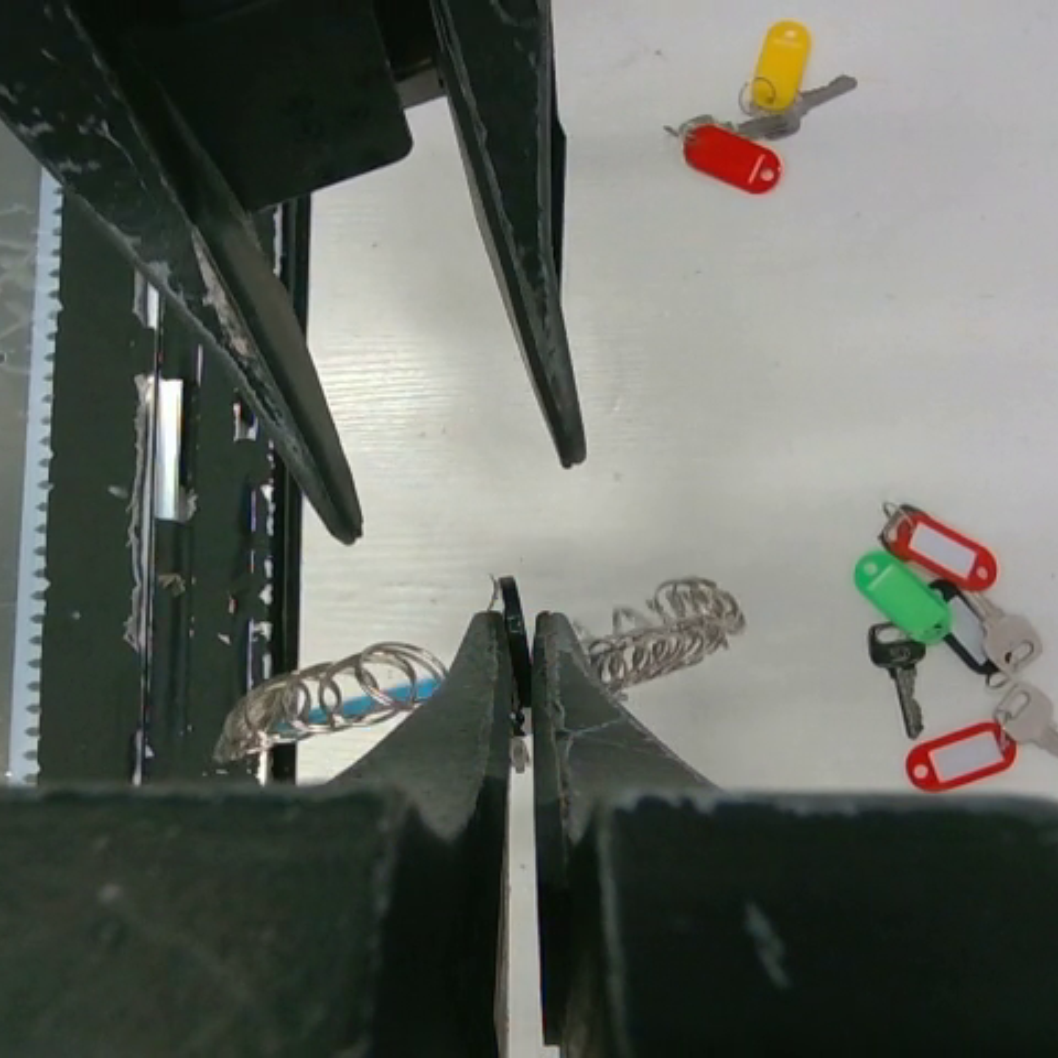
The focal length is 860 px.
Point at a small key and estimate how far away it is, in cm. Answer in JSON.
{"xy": [1026, 710], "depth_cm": 37.9}
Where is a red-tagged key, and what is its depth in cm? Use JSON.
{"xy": [975, 750], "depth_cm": 38.0}
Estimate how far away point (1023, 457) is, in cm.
39.3
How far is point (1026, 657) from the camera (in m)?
0.38
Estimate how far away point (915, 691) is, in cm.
38.6
